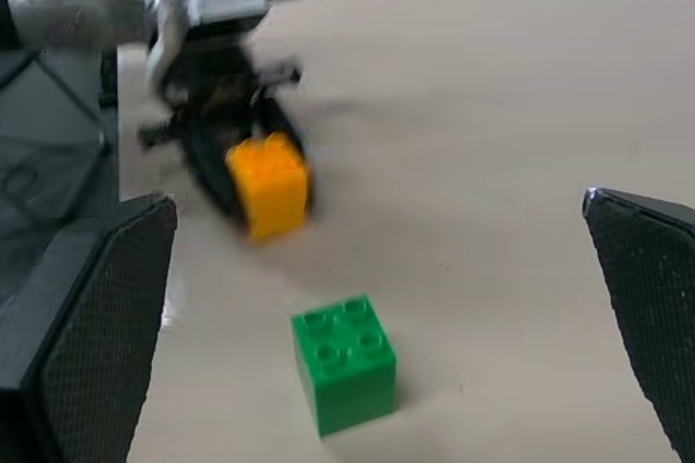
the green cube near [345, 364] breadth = 3.5 cm.
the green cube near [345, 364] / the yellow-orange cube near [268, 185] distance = 10.4 cm.
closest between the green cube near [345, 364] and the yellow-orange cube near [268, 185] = The green cube.
